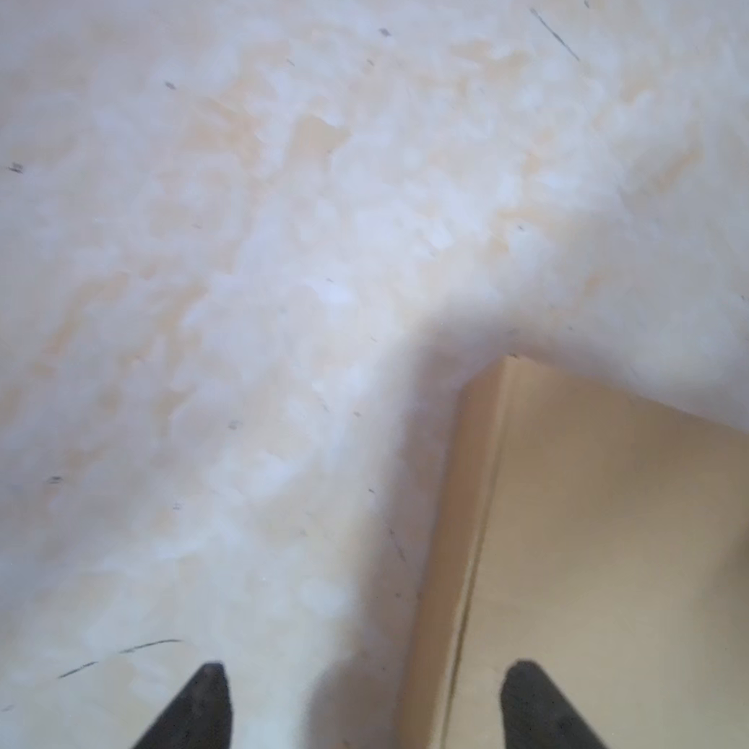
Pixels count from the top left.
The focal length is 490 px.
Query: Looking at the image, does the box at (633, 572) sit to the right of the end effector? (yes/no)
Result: yes
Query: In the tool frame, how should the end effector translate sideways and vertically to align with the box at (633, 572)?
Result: You'd move 0.106 m right and 0.050 m down.
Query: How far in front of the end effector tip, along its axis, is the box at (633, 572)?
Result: The box at (633, 572): 0.083 m.
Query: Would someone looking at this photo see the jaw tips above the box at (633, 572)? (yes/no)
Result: No.
